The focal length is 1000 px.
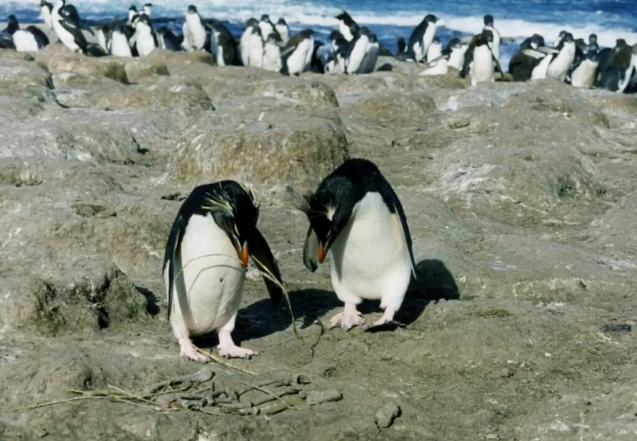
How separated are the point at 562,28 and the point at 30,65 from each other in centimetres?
3248

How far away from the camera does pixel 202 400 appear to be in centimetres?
434

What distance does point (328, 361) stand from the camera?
16.5 ft

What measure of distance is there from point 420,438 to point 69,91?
31.2ft

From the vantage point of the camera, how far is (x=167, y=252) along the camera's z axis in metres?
5.26

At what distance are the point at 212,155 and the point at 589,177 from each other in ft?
11.1

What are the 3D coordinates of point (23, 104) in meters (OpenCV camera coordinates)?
(-3.14, -1.23, 10.62)

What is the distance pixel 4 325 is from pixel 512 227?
4342 millimetres

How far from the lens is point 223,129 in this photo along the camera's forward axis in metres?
8.85

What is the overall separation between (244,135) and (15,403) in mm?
4663

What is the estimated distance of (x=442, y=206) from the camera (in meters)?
8.03

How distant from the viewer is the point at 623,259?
7023mm

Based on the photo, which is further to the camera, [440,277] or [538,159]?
[538,159]

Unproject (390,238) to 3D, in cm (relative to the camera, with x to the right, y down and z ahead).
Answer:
(39, 10, 544)

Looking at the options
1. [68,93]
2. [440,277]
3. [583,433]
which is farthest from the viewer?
[68,93]

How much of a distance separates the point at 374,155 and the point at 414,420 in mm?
5972

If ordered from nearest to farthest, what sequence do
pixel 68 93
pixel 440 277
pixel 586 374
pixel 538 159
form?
1. pixel 586 374
2. pixel 440 277
3. pixel 538 159
4. pixel 68 93

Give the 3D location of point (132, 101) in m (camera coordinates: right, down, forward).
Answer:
(-2.11, -1.36, 11.34)

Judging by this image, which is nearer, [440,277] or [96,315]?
[96,315]

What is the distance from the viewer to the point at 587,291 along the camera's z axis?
6.33 metres

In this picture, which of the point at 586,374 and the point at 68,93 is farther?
the point at 68,93

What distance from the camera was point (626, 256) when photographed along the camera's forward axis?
23.4 feet

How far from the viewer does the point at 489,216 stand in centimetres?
829
